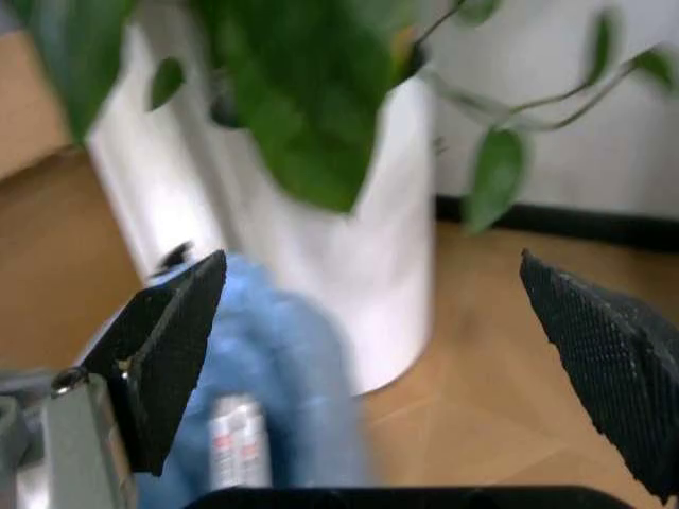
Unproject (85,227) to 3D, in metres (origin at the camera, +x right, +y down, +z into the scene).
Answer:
(-0.570, -0.050, 0.767)

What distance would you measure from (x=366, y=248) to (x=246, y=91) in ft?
0.812

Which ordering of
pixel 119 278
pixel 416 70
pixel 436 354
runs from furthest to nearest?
1. pixel 119 278
2. pixel 436 354
3. pixel 416 70

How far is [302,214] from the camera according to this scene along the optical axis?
0.488 meters

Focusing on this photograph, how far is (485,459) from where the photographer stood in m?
0.528

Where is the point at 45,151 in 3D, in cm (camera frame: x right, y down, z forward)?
(-56.8, -15.4, 65.8)

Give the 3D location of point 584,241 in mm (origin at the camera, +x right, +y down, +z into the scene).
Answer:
(567, -27, 787)

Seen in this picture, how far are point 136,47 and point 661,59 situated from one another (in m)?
0.743

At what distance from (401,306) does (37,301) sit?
2.481 ft

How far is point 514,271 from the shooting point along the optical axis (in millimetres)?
771

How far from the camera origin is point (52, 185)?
2.310 ft

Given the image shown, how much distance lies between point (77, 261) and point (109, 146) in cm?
25.6

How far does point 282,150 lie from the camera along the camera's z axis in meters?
0.353

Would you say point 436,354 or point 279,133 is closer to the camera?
point 279,133

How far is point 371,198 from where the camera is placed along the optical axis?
47.6 centimetres

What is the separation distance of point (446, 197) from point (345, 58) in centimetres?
73.7

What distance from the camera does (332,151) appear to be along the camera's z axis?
1.149ft

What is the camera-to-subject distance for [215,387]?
0.313 meters

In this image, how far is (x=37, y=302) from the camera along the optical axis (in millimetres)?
719

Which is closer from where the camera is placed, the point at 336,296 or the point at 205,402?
the point at 205,402

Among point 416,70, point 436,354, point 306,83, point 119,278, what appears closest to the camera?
point 306,83

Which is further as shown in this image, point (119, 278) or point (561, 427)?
point (119, 278)

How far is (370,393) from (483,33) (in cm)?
62.0
